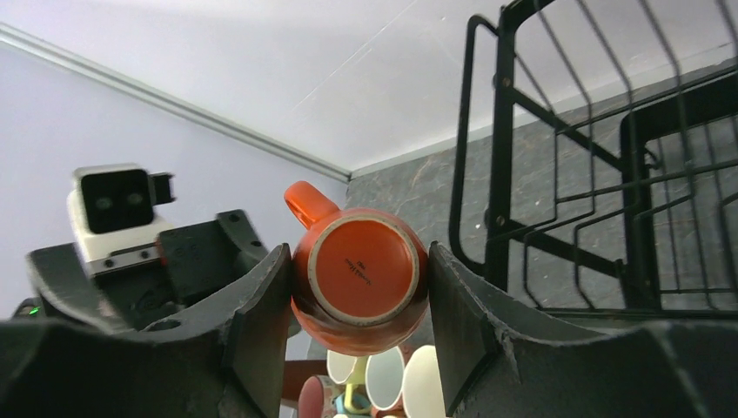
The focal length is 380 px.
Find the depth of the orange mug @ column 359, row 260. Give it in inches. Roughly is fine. It's about 5 in away.
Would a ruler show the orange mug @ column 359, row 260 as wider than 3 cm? yes
